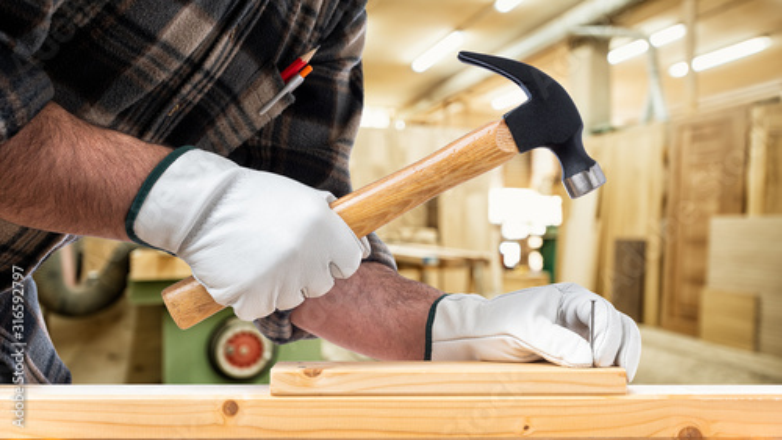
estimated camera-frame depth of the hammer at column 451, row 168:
53.1 centimeters.
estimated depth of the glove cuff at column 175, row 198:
47.1 centimeters.
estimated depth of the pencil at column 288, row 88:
60.7 centimeters.
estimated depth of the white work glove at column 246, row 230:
48.1 centimeters.
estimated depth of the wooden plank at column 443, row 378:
48.6 centimeters.
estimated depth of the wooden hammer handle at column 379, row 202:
52.5 centimeters.
